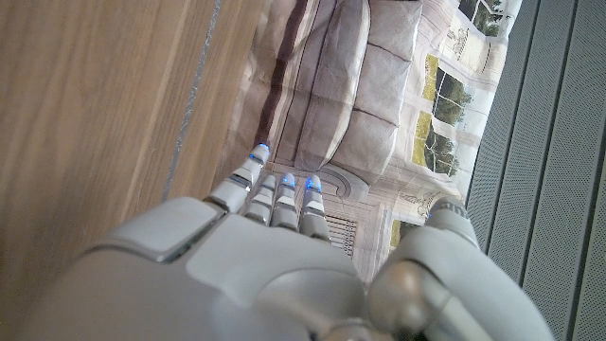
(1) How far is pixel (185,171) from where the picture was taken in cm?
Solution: Approx. 37.4 centimeters.
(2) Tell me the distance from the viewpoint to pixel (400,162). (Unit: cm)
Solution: Approx. 59.6 centimeters.
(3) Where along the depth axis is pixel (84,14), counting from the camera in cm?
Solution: Approx. 14.3 centimeters.
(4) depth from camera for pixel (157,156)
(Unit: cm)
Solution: Approx. 27.8 centimeters.
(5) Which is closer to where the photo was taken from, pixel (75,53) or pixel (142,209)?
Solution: Pixel (75,53).
